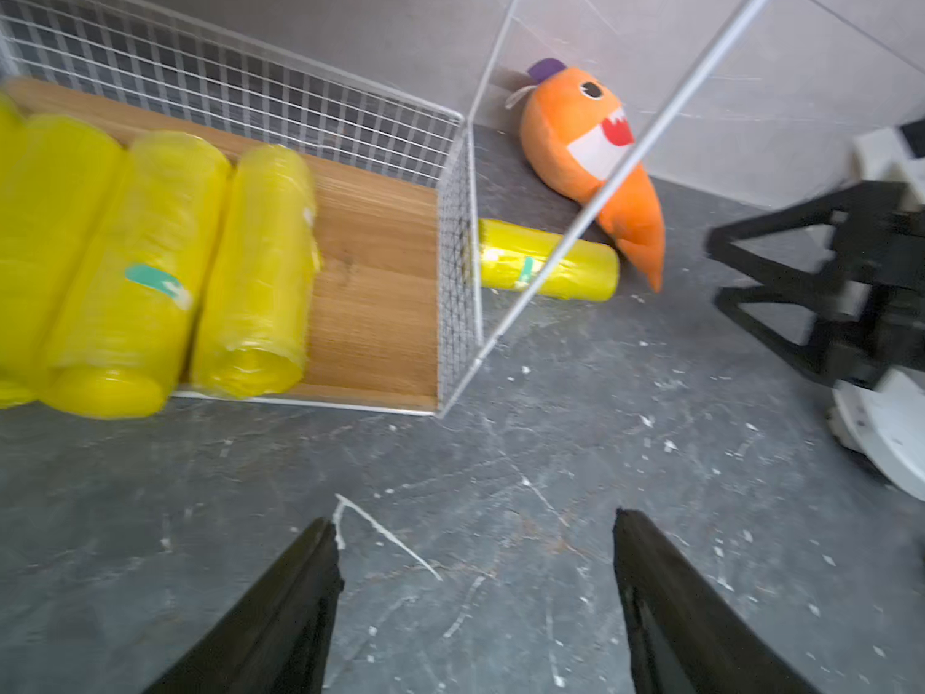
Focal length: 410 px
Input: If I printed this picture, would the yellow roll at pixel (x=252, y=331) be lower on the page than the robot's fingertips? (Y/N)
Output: N
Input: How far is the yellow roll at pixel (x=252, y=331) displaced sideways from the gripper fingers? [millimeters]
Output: 103 left
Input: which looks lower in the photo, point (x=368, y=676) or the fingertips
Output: point (x=368, y=676)
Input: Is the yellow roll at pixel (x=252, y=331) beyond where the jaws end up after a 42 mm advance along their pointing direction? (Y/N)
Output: Y
